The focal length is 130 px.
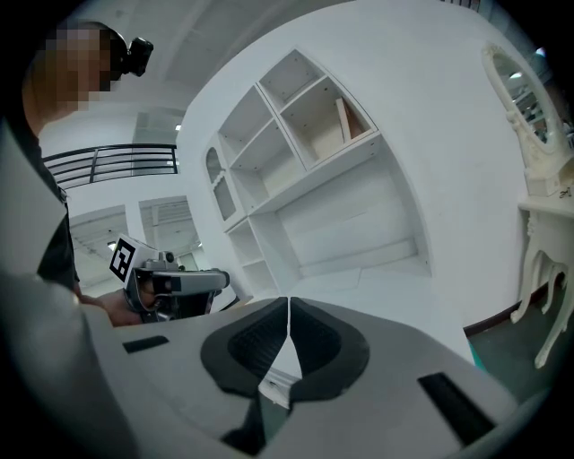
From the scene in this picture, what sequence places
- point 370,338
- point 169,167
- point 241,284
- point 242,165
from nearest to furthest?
point 370,338, point 242,165, point 241,284, point 169,167

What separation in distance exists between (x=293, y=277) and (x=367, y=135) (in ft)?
2.691

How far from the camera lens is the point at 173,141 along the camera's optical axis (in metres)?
2.463

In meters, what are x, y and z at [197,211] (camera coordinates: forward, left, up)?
(1.776, 1.327, 0.257)

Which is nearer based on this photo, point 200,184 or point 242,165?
point 242,165

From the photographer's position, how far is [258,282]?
94.9 cm

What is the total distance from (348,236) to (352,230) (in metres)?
0.039

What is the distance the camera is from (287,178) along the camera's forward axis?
828 mm

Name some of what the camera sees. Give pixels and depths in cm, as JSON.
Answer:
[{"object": "book", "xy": [343, 119], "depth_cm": 43.7}]

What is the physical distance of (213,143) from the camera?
790 mm

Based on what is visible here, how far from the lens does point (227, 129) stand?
769mm

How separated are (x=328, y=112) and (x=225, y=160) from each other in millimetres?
651

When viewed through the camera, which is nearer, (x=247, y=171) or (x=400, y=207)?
(x=400, y=207)

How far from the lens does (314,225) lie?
80.2 centimetres

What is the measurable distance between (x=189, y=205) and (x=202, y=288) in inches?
94.65

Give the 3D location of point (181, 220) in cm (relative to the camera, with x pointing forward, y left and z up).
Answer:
(296.7, 273.3, 19.5)

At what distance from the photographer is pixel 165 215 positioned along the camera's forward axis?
7.659ft

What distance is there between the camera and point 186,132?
1678mm
